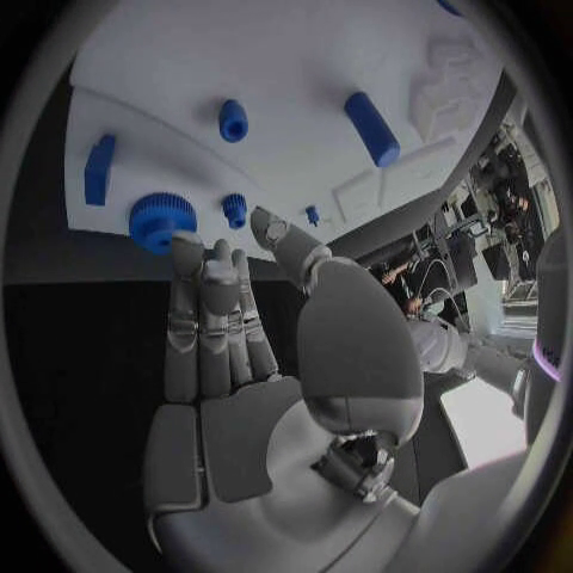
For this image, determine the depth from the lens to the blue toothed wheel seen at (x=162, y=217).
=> 0.103m
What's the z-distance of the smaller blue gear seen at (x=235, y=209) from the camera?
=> 0.127m
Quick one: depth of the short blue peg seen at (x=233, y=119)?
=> 0.052m
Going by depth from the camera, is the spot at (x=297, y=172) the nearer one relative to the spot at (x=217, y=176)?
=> nope
